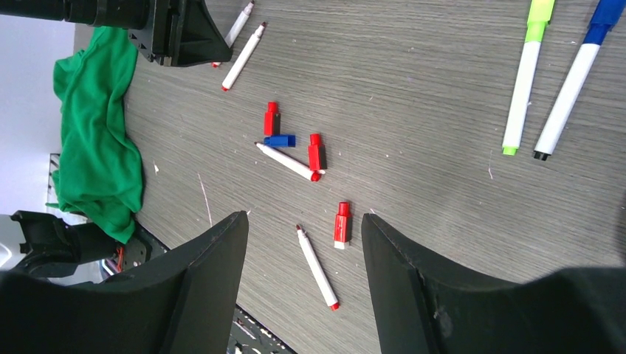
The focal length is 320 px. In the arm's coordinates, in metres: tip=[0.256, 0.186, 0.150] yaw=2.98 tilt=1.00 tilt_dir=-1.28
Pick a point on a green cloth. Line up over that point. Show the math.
Green cloth: pixel (98, 178)
Spot straight below the gripper: (399, 201)
Gap right in the picture ≈ -0.435 m
Gap up in the picture ≈ 0.018 m
Picture right, in the arm's axes = (cos(yaw), sin(yaw)) = (cos(2.98), sin(2.98)) = (-0.987, 0.161)
Picture up, in the arm's axes = (-sin(yaw), cos(yaw)) = (-0.161, -0.987)
Move = gap right · picture right + gap up · picture up = -0.435 · (-0.987, 0.161) + 0.018 · (-0.161, -0.987) = (0.426, -0.088) m
Target = tip + move = (0.256, 0.186) + (0.426, -0.088) = (0.682, 0.098) m
Length of the move = √(0.426² + (-0.088)²) = 0.435 m
Already lined up (within 0.02 m)? 0.435 ≥ 0.02, so no
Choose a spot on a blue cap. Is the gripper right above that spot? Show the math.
Blue cap: pixel (601, 18)
Spot straight below the gripper: (399, 201)
Gap right in the picture ≈ 0.122 m
Gap up in the picture ≈ 0.110 m
Picture right, in the arm's axes = (cos(yaw), sin(yaw)) = (cos(2.98), sin(2.98)) = (-0.987, 0.161)
Picture up, in the arm's axes = (-sin(yaw), cos(yaw)) = (-0.161, -0.987)
Move = gap right · picture right + gap up · picture up = 0.122 · (-0.987, 0.161) + 0.110 · (-0.161, -0.987) = (-0.138, -0.089) m
Target = tip + move = (0.256, 0.186) + (-0.138, -0.089) = (0.118, 0.097) m
Length of the move = √((-0.138)² + (-0.089)²) = 0.164 m
Lined up (within 0.02 m)? 0.164 ≥ 0.02, so no
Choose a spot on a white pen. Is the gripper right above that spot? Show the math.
White pen: pixel (242, 59)
Spot straight below the gripper: (399, 201)
Gap right in the picture ≈ -0.166 m
Gap up in the picture ≈ 0.147 m
Picture right, in the arm's axes = (cos(yaw), sin(yaw)) = (cos(2.98), sin(2.98)) = (-0.987, 0.161)
Picture up, in the arm's axes = (-sin(yaw), cos(yaw)) = (-0.161, -0.987)
Move = gap right · picture right + gap up · picture up = -0.166 · (-0.987, 0.161) + 0.147 · (-0.161, -0.987) = (0.140, -0.172) m
Target = tip + move = (0.256, 0.186) + (0.140, -0.172) = (0.396, 0.014) m
Length of the move = √(0.140² + (-0.172)²) = 0.222 m
Lined up (within 0.02 m)? 0.222 ≥ 0.02, so no
